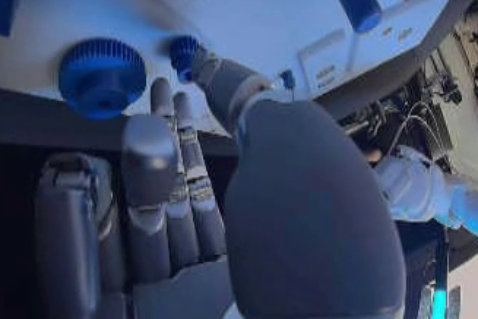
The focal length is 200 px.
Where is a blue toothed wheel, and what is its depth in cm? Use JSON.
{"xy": [101, 76], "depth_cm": 10.3}
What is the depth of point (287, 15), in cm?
13.2
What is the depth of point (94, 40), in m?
0.095
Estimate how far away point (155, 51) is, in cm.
12.9
